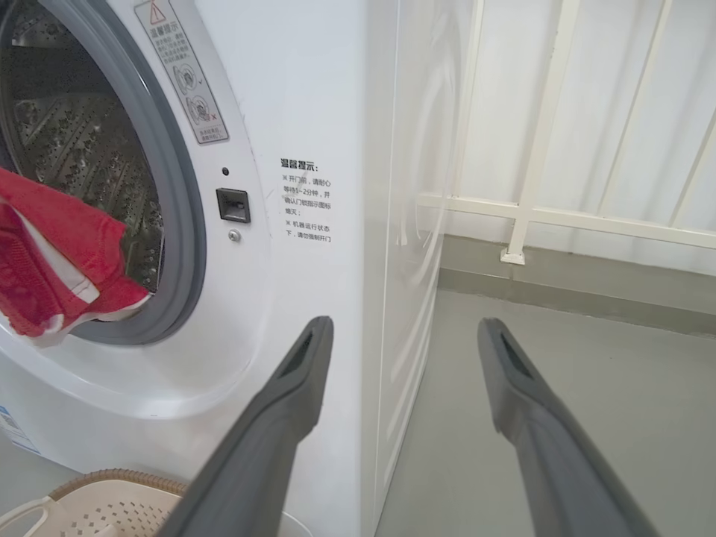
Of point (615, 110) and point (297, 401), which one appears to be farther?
point (615, 110)

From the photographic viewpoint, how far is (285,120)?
0.191 metres

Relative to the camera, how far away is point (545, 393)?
0.072m

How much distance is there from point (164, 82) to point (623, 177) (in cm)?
107.4

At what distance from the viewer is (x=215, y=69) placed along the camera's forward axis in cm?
20.7

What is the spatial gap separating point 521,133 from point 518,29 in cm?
24.5

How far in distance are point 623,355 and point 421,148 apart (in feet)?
2.543

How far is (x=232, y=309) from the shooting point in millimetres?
295

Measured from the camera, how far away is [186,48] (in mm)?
209

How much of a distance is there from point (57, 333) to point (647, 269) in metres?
1.284

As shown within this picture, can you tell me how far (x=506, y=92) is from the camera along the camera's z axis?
0.902m

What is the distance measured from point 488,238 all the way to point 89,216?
3.196 ft

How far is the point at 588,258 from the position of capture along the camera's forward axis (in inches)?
40.97

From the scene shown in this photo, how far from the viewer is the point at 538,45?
83.4cm

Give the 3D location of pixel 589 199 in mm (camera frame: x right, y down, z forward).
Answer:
(637, -191, 950)

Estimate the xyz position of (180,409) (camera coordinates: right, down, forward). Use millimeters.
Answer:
(-173, 137, 363)

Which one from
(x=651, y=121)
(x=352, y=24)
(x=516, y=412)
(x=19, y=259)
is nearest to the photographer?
(x=516, y=412)

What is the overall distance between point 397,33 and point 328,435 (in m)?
0.285

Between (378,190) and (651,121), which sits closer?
(378,190)

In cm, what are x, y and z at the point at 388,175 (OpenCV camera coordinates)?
(1.8, -5.8, 22.5)

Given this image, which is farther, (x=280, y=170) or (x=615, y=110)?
(x=615, y=110)

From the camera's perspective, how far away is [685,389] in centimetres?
67.1

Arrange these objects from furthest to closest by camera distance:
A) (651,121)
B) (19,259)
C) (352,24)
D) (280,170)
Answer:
(651,121), (19,259), (280,170), (352,24)
